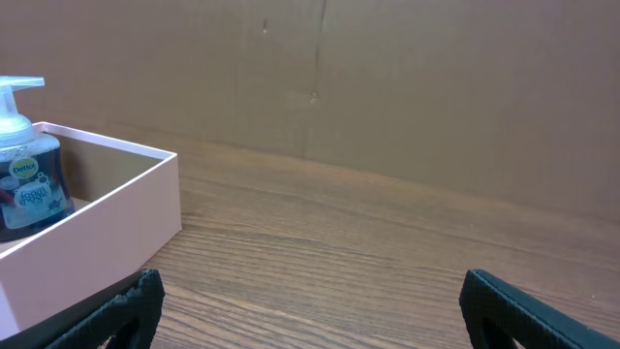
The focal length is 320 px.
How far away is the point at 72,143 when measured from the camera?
0.38 metres

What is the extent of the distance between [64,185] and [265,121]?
0.35 m

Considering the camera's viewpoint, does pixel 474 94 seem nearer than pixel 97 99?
Yes

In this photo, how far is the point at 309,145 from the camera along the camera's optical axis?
0.63 meters

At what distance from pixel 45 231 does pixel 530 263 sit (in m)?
0.54

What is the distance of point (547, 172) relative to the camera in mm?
560

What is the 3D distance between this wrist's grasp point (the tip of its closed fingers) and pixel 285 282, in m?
0.26

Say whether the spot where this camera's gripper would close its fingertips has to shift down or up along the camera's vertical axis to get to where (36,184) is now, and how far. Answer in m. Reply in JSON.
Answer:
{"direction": "up", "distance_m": 0.022}

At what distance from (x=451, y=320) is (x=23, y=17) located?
2.986ft

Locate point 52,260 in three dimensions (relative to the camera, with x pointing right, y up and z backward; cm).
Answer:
(-18.1, -6.2, -22.1)

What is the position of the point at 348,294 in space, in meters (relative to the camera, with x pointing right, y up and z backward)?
(0.044, -0.130, -0.338)

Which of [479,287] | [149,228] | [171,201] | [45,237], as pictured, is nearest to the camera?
[479,287]

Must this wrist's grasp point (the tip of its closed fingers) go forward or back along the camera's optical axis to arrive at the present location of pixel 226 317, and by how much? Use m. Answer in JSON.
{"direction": "forward", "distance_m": 0.198}

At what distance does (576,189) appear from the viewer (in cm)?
56.2

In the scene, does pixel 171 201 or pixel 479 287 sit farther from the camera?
pixel 171 201

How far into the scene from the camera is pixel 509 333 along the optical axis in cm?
7.3

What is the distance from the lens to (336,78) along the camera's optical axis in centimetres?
56.5

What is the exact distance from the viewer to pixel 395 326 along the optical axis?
0.31m

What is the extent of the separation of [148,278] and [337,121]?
0.54 meters

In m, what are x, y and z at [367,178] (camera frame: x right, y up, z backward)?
(0.115, -0.011, -0.598)

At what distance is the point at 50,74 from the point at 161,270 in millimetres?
613

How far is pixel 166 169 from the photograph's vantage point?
33.8cm

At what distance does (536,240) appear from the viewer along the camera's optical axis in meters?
0.48

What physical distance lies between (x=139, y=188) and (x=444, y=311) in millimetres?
336

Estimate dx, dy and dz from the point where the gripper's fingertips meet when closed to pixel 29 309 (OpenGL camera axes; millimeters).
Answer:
(-190, -59, -119)

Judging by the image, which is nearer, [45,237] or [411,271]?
[45,237]

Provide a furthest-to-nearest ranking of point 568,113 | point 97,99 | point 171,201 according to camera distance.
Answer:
point 97,99
point 568,113
point 171,201
